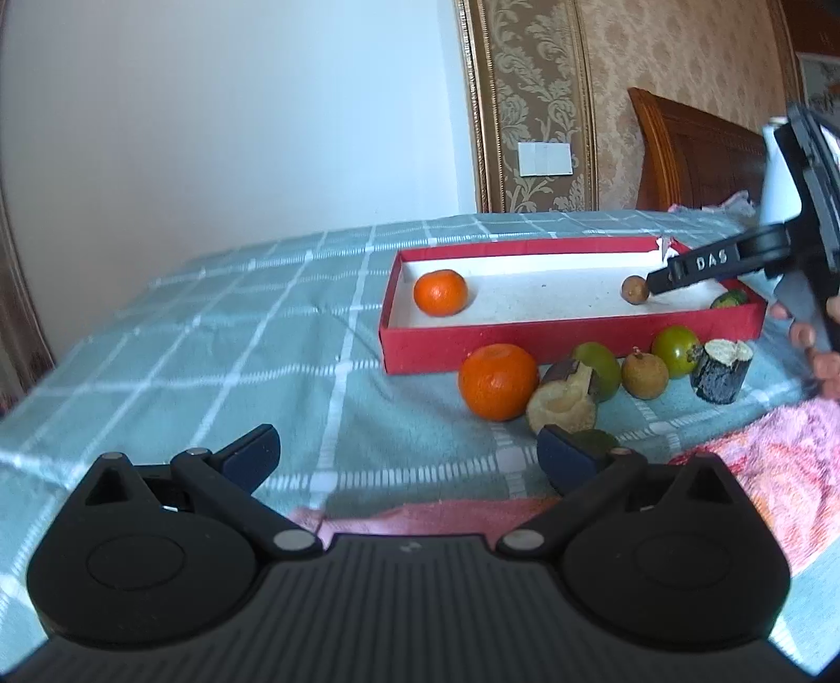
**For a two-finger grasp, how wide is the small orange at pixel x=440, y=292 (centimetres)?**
Close to 4.6 cm.

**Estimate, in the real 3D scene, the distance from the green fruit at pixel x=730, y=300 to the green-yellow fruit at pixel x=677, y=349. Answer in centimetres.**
About 10.3 cm.

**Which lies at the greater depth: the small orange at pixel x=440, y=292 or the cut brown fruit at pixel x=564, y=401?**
The farther one is the small orange.

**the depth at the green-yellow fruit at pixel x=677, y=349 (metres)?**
Looks like 0.199 m.

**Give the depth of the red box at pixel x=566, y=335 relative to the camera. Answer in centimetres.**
Close to 22.9 cm.

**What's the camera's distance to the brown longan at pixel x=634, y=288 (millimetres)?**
Roughly 299 mm from the viewpoint.

